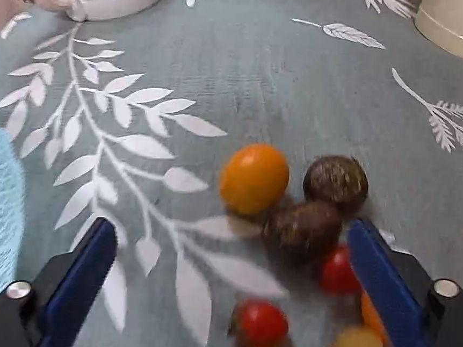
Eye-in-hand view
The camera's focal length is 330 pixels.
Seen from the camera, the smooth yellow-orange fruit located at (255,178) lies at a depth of 7.2 inches.
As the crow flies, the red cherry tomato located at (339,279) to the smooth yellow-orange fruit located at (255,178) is 2.8 inches.
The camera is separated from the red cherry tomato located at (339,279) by 5.9 inches.
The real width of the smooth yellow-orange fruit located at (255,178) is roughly 1.7 inches.
